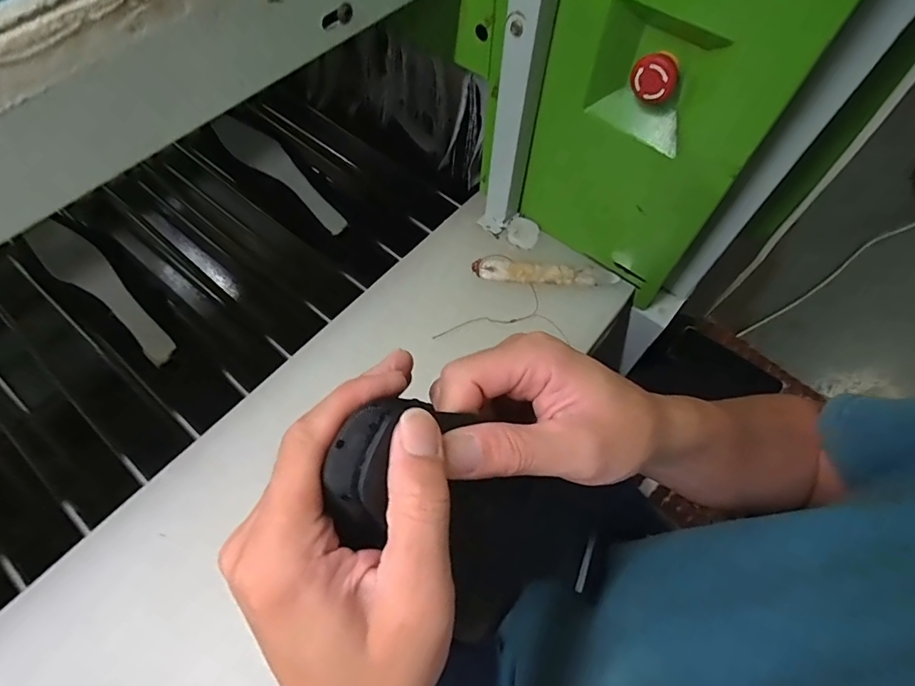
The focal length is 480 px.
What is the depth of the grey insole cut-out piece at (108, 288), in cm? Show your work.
Opposite edges: (34, 227), (175, 350)
True span across the view ≈ 21.1 cm
Span in pixels = √((175 - 34)² + (350 - 227)²) = 187 px
Distance from the camera = focal length × true span / span in pixels = 480 × 21.1 / 187 = 54.2 cm
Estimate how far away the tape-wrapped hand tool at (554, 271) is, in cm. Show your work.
Opposite edges: (471, 266), (619, 280)
True span across the view ≈ 17.5 cm
Span in pixels = √((619 - 471)² + (280 - 266)²) = 149 px
Distance from the camera = focal length × true span / span in pixels = 480 × 17.5 / 149 = 56.4 cm
